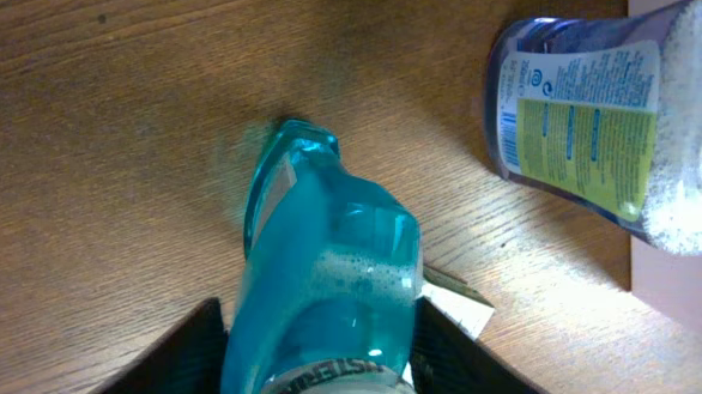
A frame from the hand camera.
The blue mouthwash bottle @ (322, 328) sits 21 mm from the gripper's fingertips.
